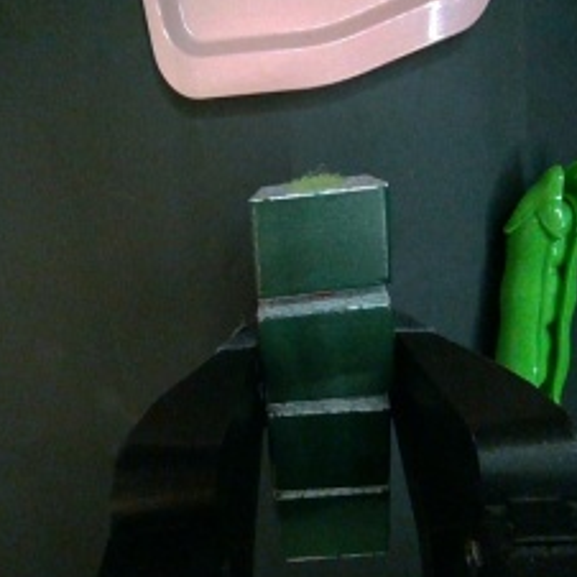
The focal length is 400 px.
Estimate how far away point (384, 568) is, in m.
0.24
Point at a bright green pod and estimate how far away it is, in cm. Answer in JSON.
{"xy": [545, 274], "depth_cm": 17.7}
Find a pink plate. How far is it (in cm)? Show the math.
Position in the image: (307, 19)
Endpoints: (149, 26), (468, 26)
Apparent size = 468 − 149 = 319 px
Real size ≈ 13.9 cm
Distance from the camera = focal length × real size / apparent size = 400 × 13.9 / 319 = 17.4 cm
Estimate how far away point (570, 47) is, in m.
0.18
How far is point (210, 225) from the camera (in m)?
0.20
